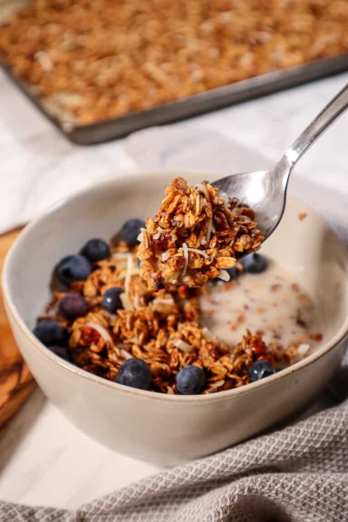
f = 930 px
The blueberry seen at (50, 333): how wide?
Somewhere near 0.6 inches.
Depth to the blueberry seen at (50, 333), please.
Around 16.1 inches.
